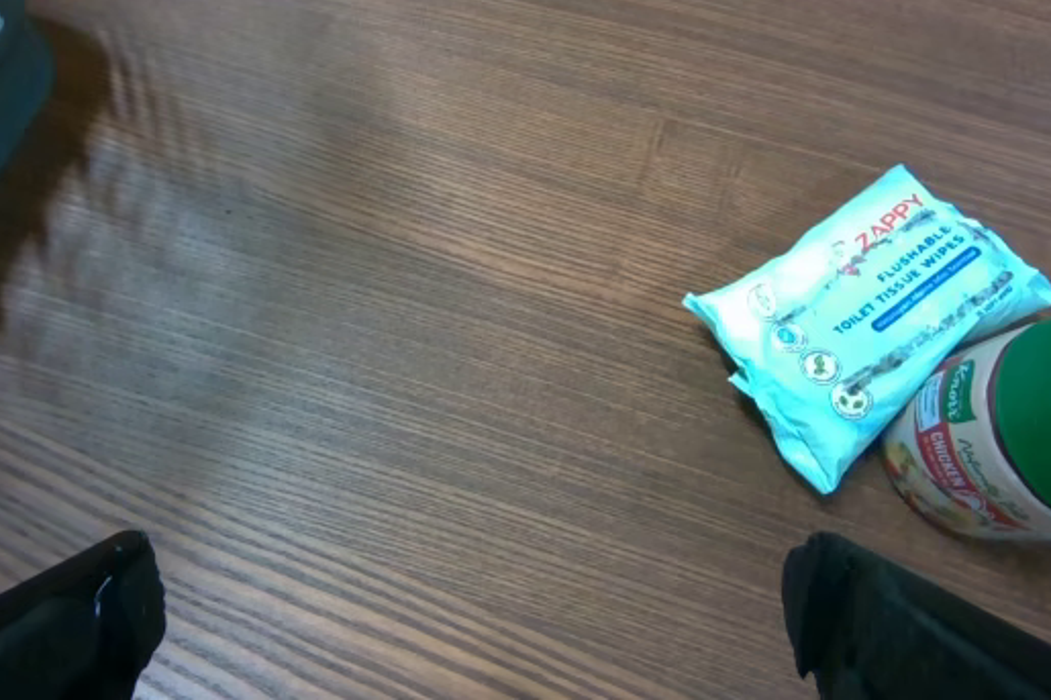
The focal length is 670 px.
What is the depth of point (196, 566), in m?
0.242
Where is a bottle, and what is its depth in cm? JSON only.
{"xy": [1009, 437], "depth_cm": 19.0}
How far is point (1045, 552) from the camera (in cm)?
24.6
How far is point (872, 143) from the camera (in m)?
0.300
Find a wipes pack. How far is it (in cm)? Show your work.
Pixel: (901, 280)
Edges: (753, 399), (965, 219)
Apparent size = sqrt((965 - 753)^2 + (399 - 219)^2) = 278 px
Physical size ≈ 10.6 cm
Depth = focal length * physical size / apparent size = 670 * 10.6 / 278 = 25.5 cm
